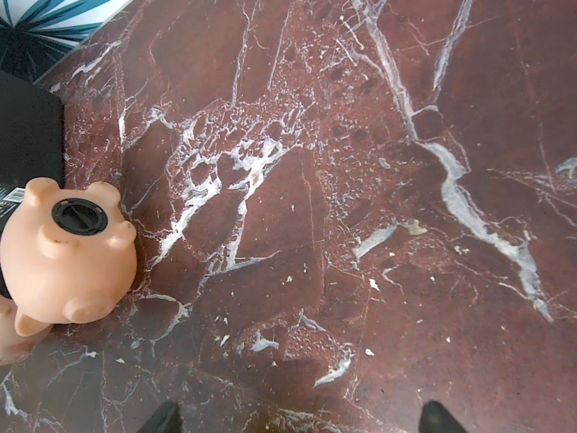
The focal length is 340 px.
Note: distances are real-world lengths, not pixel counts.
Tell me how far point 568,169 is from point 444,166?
62 millimetres

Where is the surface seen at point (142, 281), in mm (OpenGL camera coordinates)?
(-148, -62, -353)

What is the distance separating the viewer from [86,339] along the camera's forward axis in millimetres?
391

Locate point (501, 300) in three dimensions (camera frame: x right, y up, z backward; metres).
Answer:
(0.117, -0.043, -0.185)

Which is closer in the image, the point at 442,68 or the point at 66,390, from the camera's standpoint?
the point at 442,68

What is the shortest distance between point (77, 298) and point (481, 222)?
31.1 cm

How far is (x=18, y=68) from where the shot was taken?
592 mm

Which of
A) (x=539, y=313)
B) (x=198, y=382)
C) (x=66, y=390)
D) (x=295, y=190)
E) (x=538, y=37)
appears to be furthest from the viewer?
(x=66, y=390)

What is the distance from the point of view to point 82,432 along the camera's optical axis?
369 millimetres

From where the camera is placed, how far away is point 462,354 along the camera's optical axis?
7.53 inches

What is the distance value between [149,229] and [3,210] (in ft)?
0.898

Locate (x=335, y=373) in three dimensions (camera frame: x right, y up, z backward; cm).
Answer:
(3.2, -9.8, -22.9)

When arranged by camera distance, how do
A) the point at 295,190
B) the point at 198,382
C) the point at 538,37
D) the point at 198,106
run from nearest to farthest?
the point at 538,37 < the point at 295,190 < the point at 198,382 < the point at 198,106

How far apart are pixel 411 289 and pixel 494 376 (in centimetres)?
6.0

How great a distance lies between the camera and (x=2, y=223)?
0.515 meters

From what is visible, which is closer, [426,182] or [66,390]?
[426,182]

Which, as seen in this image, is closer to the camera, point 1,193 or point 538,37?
point 538,37

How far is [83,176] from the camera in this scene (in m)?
0.448

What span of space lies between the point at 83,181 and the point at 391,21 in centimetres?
39.9

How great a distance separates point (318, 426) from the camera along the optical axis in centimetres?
23.0

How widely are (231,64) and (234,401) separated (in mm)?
278

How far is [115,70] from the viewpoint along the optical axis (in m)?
0.443

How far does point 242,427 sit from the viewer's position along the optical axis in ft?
0.859
